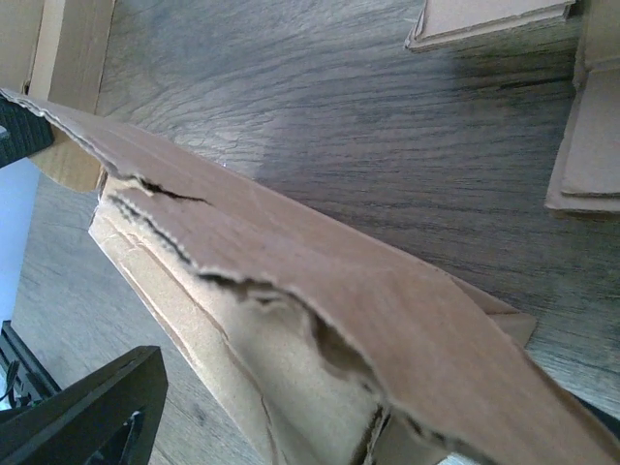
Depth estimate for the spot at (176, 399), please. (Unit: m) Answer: 0.282 m
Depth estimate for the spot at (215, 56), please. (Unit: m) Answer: 0.308 m
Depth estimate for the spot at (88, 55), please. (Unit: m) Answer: 0.467 m
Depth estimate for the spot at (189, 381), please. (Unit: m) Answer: 0.275 m
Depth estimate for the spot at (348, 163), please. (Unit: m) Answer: 0.206 m
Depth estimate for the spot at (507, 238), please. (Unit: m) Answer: 0.149 m
